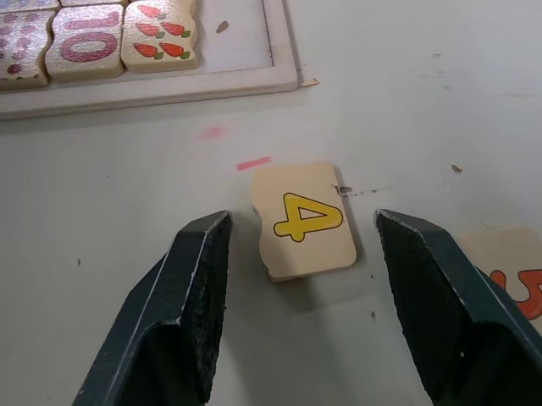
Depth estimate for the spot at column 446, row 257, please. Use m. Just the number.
0.072

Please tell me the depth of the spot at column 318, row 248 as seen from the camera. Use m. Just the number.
0.100

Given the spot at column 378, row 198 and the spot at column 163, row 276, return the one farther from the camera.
spot at column 378, row 198

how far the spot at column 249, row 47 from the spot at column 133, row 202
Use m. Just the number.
0.077

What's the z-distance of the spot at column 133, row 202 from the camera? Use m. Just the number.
0.109

